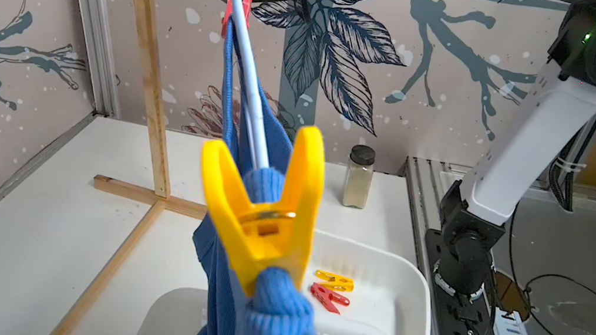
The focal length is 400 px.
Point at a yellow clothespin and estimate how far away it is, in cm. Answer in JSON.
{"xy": [263, 232], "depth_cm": 9.0}
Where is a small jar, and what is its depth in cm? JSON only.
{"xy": [361, 161], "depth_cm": 68.8}
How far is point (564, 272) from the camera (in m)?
0.641
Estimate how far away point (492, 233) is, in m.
0.517
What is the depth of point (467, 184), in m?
0.530
